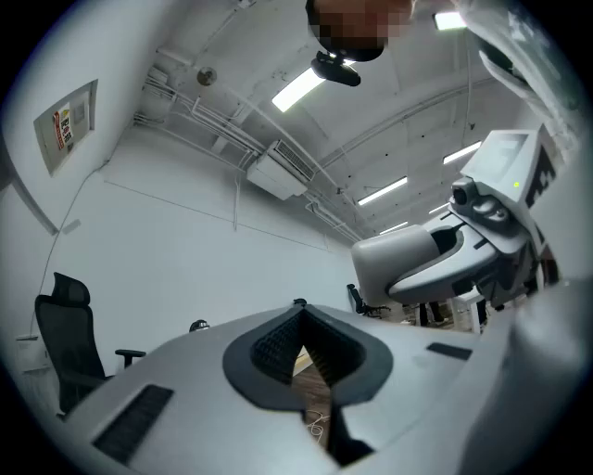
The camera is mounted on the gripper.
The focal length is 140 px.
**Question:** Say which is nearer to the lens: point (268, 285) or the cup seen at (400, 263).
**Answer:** cup seen at (400, 263)

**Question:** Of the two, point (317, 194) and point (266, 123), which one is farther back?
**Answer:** point (317, 194)

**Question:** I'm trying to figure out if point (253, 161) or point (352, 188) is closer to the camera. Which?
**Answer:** point (253, 161)

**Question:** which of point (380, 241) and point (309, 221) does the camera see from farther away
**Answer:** point (309, 221)

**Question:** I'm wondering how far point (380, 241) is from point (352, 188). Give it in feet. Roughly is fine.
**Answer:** 13

